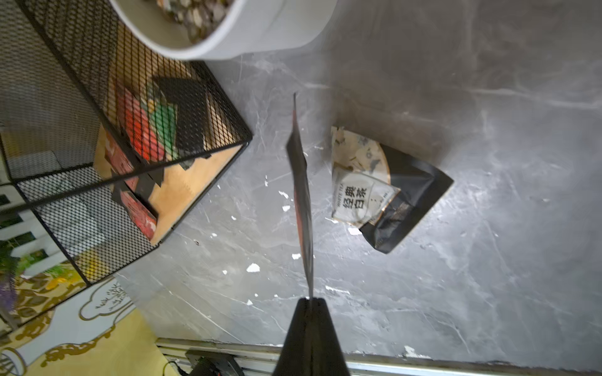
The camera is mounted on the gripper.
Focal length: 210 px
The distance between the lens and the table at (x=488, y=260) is 14.1 centimeters.
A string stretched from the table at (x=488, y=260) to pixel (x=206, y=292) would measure 37.9 centimeters.
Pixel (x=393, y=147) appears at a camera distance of 14.1 centimeters.
